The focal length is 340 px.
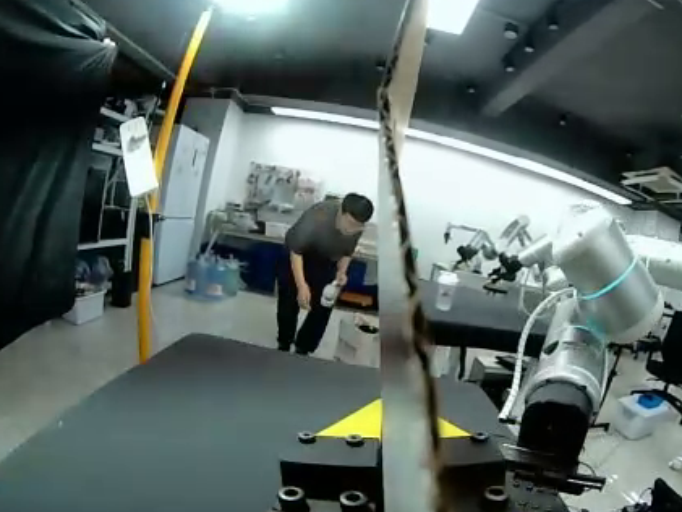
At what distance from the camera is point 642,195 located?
4010 millimetres

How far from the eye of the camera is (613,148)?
406.4cm

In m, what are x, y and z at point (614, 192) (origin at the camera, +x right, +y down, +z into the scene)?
(4.536, -1.194, 4.348)

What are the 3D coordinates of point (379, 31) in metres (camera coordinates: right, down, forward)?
(0.322, -2.464, 3.153)

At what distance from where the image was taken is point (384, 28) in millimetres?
3073

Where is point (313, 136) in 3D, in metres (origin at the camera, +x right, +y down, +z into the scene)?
(-0.449, -1.781, 4.921)

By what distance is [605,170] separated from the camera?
4.224m

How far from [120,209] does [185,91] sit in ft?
8.597

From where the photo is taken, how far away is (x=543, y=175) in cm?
463.5

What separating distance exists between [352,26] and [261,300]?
3291mm

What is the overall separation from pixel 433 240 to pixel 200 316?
3.263m

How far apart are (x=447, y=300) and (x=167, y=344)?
2040 millimetres

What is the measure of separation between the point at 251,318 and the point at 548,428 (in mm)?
3282

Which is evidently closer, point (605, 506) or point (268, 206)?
point (605, 506)

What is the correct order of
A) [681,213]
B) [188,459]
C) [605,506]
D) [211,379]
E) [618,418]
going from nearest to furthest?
[188,459], [211,379], [605,506], [618,418], [681,213]

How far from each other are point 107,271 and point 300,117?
350.4cm

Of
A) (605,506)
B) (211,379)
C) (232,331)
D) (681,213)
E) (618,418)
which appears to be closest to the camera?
(211,379)

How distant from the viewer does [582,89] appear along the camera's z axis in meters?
2.963

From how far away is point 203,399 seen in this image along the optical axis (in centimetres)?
47.5

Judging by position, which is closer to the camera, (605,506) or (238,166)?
(605,506)

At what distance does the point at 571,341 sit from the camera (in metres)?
0.356

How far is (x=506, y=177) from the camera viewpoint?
4672 mm
